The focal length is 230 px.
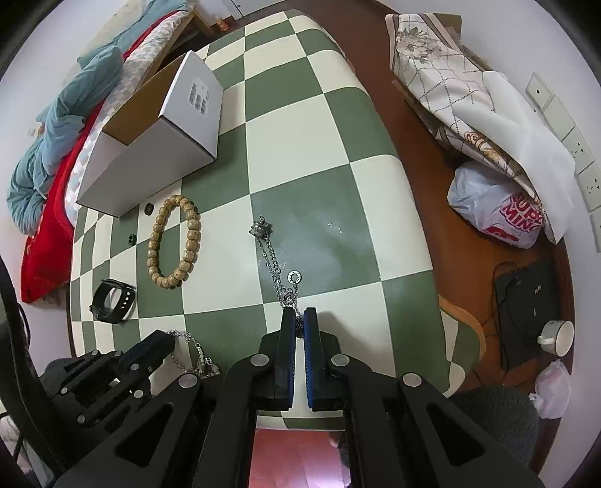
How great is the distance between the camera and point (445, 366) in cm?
10.8

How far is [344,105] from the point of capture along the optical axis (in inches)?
6.11

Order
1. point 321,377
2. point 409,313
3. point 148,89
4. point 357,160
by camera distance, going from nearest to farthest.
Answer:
point 321,377 < point 409,313 < point 357,160 < point 148,89

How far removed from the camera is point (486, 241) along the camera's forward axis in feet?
1.50

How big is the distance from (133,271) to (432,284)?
27.0 centimetres

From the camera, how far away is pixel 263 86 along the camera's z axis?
0.19 m

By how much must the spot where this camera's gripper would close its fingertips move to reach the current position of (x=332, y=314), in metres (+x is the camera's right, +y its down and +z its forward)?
(0.019, -0.002, 0.003)

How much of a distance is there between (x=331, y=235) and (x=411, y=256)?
1.97 inches

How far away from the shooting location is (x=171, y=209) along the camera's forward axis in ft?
0.64

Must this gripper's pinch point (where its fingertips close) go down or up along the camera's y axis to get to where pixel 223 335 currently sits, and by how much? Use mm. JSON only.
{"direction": "down", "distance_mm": 21}

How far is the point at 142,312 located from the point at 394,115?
0.80 metres

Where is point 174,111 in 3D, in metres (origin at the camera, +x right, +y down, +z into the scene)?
(-0.094, -0.109, 0.132)

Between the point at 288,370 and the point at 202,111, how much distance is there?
0.692 feet

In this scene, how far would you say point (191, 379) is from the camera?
0.201 ft

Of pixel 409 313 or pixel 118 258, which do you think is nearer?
pixel 409 313

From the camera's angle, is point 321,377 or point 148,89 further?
point 148,89

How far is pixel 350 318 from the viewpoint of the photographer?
129 millimetres

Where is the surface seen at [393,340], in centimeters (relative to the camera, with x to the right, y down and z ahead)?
(5.4, 4.9, 11.8)

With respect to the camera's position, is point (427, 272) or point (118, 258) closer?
point (427, 272)

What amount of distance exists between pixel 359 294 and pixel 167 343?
0.15 meters

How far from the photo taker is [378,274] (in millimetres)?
128

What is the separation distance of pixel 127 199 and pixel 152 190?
3.9 cm

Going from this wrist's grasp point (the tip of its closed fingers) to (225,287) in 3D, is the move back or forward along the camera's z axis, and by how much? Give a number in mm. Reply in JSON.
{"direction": "forward", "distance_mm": 30}

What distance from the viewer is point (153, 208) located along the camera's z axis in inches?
8.16

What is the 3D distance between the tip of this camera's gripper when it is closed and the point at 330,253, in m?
0.04

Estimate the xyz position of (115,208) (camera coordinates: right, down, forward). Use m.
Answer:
(-0.222, -0.057, 0.211)

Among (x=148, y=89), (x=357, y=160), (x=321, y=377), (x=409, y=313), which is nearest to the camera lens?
(x=321, y=377)
